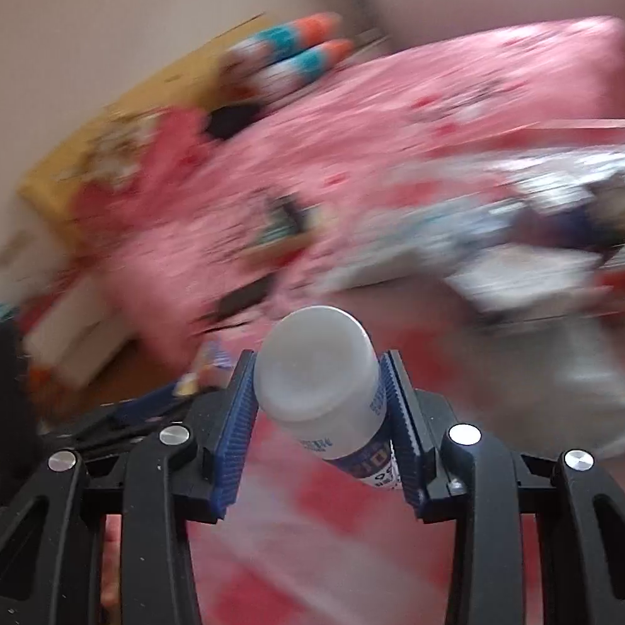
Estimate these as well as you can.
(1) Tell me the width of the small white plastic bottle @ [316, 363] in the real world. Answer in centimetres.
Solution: 3.3 centimetres
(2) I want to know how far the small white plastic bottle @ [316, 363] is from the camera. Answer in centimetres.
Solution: 10.2 centimetres
